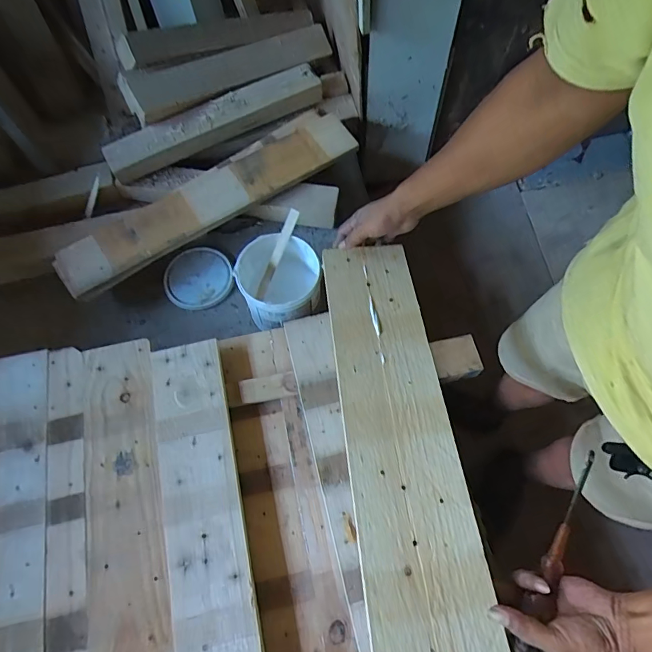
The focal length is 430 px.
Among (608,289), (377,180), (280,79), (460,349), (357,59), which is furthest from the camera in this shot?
(377,180)

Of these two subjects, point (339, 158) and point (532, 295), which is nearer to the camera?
point (339, 158)

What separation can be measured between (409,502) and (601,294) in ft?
1.06

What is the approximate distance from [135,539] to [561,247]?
5.035ft

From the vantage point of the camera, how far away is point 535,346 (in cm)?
67.9

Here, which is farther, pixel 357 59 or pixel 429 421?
pixel 357 59

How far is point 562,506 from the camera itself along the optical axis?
1035mm

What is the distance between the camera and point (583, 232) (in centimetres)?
151.9

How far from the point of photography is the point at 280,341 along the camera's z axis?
95.1 centimetres

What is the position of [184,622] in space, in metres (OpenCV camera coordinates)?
(-0.229, 0.481, 0.707)

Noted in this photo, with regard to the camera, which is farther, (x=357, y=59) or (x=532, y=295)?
(x=532, y=295)

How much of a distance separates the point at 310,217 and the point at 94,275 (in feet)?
1.86

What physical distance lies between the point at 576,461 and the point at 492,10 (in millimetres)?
1128

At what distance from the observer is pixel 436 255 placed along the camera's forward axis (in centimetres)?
131.3

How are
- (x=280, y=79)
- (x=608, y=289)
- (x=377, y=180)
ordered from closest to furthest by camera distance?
(x=608, y=289)
(x=280, y=79)
(x=377, y=180)

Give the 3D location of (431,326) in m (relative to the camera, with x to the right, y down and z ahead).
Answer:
(0.318, 0.001, 1.312)

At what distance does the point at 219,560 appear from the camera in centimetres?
74.2

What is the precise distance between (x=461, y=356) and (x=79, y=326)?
99.1cm

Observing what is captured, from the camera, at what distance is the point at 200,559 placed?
2.439ft

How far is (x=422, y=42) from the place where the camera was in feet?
3.71

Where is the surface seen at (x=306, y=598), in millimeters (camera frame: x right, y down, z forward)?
(-34, 474, 758)

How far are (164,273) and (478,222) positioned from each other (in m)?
0.97

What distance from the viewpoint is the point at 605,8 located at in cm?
27.2
